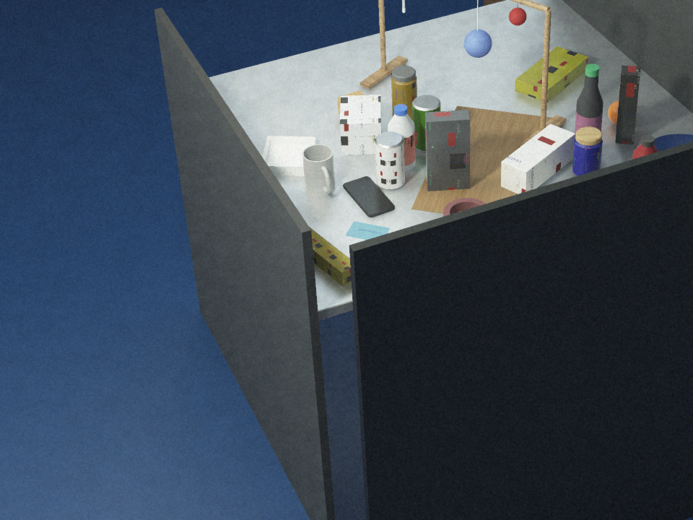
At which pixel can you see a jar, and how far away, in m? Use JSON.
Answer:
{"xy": [403, 87], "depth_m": 3.359}

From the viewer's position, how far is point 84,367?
395.7 centimetres

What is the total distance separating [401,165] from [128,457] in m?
1.113

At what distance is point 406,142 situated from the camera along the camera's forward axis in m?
3.241

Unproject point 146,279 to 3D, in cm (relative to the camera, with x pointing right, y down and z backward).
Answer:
(-60.1, 6.0, -424.5)

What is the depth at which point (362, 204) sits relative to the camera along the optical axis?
3184 mm

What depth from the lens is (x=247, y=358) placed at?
11.988 ft

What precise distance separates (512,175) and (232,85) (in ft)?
2.753

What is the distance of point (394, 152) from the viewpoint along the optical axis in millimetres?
3167

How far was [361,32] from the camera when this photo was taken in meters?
5.320

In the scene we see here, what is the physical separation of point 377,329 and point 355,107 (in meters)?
0.866

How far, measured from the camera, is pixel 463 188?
3219 millimetres

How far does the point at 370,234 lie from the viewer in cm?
311.1

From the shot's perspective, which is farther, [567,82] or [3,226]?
[3,226]

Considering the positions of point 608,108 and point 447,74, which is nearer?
point 608,108

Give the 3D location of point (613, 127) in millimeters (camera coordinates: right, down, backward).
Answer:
(639, -317, -3387)

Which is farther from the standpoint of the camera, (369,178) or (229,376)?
(229,376)

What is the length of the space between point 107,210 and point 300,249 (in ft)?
6.056
